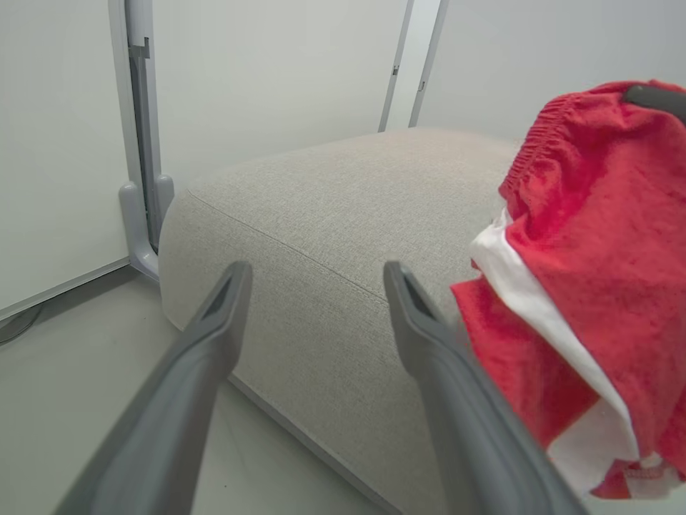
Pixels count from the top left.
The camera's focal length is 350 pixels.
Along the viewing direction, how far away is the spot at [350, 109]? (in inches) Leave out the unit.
49.1
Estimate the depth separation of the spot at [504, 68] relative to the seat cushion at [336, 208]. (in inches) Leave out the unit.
31.6
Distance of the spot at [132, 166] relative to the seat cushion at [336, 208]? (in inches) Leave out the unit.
19.0
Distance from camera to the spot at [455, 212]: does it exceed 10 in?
yes
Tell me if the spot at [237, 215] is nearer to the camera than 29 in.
yes
